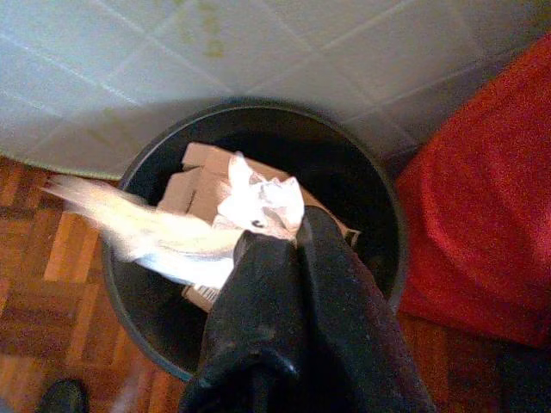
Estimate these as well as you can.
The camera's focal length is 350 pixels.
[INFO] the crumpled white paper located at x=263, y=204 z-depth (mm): 96
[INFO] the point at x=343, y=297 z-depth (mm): 61
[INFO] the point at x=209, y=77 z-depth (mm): 364
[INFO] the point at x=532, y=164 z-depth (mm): 234
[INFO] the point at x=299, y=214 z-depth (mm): 93
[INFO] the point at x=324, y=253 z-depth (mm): 71
